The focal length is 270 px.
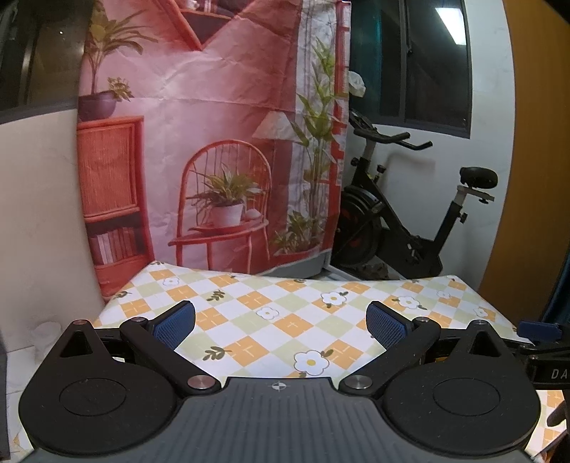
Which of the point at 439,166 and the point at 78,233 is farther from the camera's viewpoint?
the point at 439,166

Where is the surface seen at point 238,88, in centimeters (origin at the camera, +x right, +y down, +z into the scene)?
(-14.9, -55.7, 85.5)

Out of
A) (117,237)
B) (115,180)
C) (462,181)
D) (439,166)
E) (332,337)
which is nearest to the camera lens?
(332,337)

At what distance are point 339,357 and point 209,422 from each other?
0.403m

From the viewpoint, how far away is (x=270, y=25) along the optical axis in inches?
32.21

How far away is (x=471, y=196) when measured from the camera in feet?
3.959

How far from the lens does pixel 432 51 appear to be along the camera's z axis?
3.870 ft

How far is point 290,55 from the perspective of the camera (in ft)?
3.078

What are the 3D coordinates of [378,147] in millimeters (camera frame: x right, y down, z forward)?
(650, -609, 1592)

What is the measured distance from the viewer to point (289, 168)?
45.52 inches

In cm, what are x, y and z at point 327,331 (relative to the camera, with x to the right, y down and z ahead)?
(8.7, 16.5, 46.5)

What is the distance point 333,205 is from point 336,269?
402 millimetres

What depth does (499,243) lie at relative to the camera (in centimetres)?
71.4

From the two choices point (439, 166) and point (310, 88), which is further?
point (439, 166)

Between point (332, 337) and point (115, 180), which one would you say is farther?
point (115, 180)

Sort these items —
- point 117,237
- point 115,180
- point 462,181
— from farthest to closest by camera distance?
point 462,181
point 117,237
point 115,180

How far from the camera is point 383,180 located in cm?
162.5

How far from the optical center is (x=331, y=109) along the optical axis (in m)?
1.204

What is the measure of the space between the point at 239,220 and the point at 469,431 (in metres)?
1.052

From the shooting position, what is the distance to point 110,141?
62.6 cm

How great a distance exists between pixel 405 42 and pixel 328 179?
121.4 cm

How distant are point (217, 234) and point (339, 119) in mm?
860

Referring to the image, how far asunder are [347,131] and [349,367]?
126.8 cm
